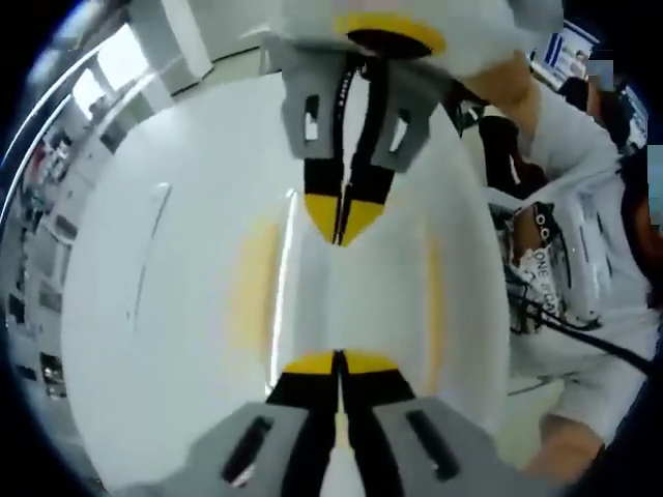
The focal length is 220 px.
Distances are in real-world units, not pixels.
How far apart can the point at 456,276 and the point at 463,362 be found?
0.103m

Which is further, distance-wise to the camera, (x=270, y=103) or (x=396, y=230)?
(x=270, y=103)

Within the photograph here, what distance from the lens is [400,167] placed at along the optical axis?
0.110 meters

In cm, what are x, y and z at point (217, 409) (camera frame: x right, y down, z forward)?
(-14.6, 19.6, 18.2)

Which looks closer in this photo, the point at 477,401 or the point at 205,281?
the point at 477,401

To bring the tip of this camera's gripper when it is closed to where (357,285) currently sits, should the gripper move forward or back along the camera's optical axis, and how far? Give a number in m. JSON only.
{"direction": "forward", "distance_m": 0.111}

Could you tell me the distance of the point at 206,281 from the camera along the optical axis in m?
0.247

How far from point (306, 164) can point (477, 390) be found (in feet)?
0.936

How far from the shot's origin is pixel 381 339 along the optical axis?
212 mm

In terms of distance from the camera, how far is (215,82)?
2.112 meters

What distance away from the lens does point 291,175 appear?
30.1cm

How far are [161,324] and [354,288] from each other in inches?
11.03

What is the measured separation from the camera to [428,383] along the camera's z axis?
0.188 metres

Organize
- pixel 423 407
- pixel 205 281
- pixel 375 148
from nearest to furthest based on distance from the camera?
1. pixel 423 407
2. pixel 375 148
3. pixel 205 281

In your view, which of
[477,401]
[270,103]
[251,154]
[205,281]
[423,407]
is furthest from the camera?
[270,103]

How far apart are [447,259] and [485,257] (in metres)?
0.060

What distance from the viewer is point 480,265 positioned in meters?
0.233

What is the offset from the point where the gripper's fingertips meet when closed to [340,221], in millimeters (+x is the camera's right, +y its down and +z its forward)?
(5, -68, 16)

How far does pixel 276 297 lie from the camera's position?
0.771ft

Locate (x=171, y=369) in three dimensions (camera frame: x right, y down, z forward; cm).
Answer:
(-22.6, 16.5, 20.0)

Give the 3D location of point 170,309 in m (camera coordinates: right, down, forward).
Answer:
(-0.233, 0.085, 0.234)

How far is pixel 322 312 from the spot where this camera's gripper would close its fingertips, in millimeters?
104

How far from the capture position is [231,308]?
233mm

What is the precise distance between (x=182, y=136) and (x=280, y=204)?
1.299 feet

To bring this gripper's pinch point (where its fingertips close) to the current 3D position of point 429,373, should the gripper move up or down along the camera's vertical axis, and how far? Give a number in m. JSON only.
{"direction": "down", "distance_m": 0.084}

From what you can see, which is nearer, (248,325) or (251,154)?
(248,325)

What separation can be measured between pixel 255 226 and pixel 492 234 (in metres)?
0.324
